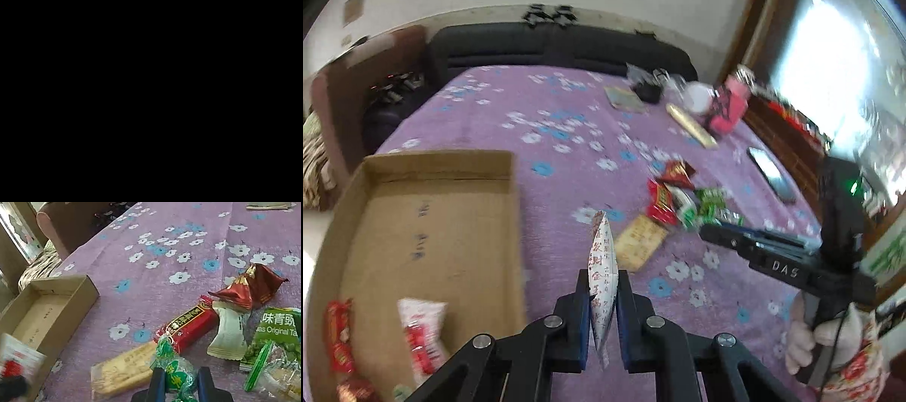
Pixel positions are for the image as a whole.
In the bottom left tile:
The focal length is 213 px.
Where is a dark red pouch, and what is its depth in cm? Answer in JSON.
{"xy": [252, 286], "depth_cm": 16.8}
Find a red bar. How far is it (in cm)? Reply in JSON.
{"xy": [190, 324], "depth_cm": 17.4}
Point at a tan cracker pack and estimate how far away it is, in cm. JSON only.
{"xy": [122, 371], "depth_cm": 17.6}
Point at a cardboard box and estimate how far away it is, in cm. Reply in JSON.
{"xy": [44, 319], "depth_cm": 29.5}
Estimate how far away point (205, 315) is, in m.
0.179
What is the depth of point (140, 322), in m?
0.224
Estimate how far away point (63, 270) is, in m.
0.412
